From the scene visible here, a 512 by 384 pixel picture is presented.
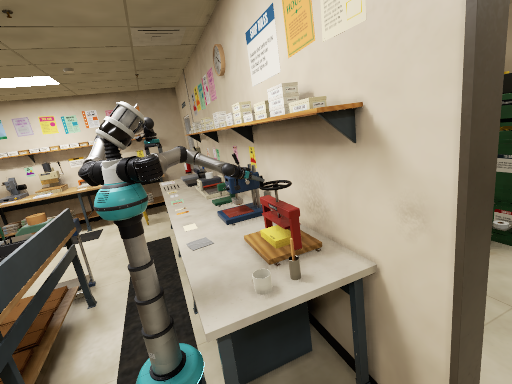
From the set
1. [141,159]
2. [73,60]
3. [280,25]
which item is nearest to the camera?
[141,159]

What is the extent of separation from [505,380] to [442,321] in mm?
1018

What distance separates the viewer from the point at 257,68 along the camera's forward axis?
2006mm

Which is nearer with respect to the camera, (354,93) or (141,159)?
(141,159)

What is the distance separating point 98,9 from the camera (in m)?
2.305

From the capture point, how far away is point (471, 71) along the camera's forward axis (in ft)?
2.438

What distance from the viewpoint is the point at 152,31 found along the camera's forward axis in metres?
2.891

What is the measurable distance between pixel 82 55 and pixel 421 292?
4.249m

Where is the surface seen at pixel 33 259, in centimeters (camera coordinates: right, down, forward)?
(-147.2, 44.7, 174.2)

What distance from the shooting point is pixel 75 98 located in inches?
220.34

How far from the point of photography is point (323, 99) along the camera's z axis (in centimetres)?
124.1

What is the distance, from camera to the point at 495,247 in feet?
9.140

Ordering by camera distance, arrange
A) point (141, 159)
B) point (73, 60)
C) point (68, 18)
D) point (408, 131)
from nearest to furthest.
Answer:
point (408, 131)
point (141, 159)
point (68, 18)
point (73, 60)

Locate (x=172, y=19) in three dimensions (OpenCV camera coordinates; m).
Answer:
(-0.858, -1.772, 2.704)

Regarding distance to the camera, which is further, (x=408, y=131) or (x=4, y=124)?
(x=4, y=124)

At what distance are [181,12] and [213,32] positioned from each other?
353 mm

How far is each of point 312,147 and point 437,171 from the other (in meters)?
0.745

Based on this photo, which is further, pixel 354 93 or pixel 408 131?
pixel 354 93

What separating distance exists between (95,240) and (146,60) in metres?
3.240

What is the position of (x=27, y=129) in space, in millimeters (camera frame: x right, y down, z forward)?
(-4671, -1278, 5383)

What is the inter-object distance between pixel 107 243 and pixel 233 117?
3613 mm

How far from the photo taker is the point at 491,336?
69.89 inches

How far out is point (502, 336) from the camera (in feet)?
5.786
